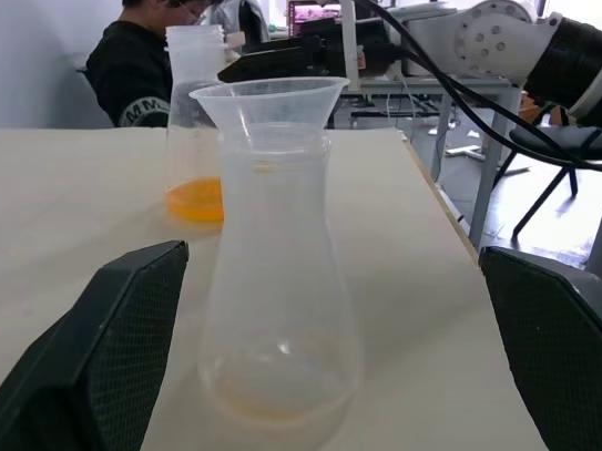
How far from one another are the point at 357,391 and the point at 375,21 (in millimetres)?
262

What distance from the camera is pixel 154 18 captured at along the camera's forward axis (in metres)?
0.977

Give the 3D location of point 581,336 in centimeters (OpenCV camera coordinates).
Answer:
(4.3, 1.7, 6.6)

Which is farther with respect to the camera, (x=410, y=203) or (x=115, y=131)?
(x=115, y=131)

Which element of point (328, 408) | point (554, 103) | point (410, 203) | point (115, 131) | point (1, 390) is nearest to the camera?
point (1, 390)

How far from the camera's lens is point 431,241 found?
0.392 m

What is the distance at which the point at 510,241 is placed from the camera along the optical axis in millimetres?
1598

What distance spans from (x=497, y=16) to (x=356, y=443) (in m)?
0.300

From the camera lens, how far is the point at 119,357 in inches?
2.56

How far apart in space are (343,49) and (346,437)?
260 millimetres

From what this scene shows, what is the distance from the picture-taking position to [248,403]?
0.225m

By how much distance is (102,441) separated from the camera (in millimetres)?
61

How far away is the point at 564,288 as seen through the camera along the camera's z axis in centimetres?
7.1

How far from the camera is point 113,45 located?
3.003 ft

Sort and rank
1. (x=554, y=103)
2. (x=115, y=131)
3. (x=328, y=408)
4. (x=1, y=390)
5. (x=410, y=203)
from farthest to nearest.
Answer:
(x=115, y=131) > (x=410, y=203) > (x=554, y=103) > (x=328, y=408) > (x=1, y=390)

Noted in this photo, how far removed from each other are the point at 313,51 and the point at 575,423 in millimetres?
307

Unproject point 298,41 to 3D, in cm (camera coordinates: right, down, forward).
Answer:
(-0.2, -13.8, 32.9)

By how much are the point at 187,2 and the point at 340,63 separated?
79.4cm

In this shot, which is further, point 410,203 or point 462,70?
point 410,203

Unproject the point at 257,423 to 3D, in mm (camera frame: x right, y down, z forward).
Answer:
(-22, 99, 215)

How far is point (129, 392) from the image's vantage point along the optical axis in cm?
6.8

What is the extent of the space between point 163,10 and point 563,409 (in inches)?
42.96

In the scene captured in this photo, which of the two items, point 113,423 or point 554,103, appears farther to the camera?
point 554,103
